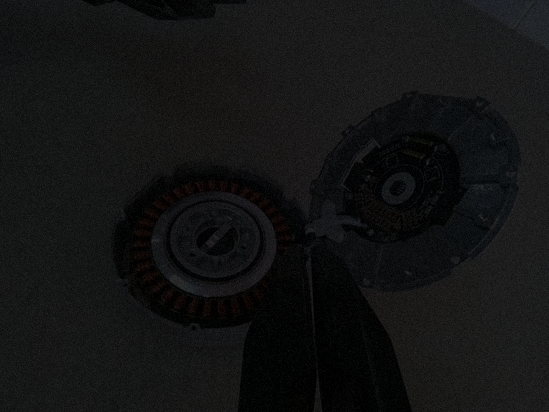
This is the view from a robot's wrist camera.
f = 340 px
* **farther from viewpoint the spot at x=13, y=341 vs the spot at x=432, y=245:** The spot at x=13, y=341
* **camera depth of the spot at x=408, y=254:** 13 cm
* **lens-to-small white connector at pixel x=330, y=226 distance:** 16 cm
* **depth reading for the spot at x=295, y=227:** 18 cm
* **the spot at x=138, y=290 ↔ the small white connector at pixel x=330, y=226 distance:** 9 cm
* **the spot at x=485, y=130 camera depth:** 12 cm
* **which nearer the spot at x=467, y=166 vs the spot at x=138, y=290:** The spot at x=467, y=166
